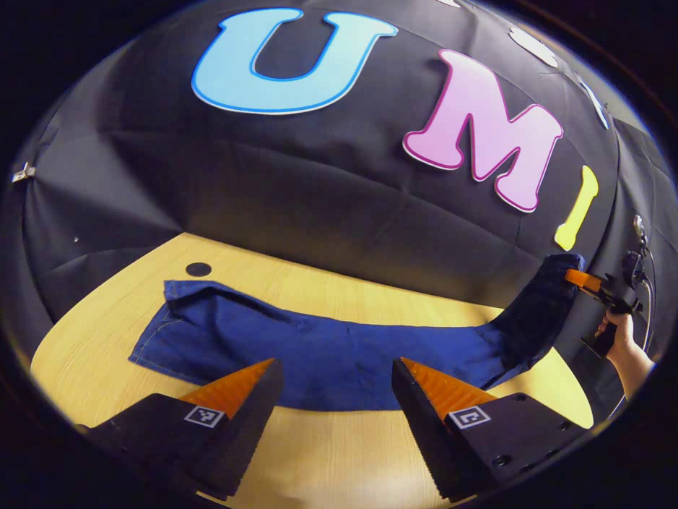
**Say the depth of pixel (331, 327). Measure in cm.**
36.9 centimeters.

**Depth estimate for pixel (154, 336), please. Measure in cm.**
23.3 centimeters.

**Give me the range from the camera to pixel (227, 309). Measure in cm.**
28.5 centimeters.

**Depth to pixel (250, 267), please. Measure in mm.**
462 millimeters.

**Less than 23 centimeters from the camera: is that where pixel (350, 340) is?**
No.

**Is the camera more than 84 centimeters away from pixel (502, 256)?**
No.

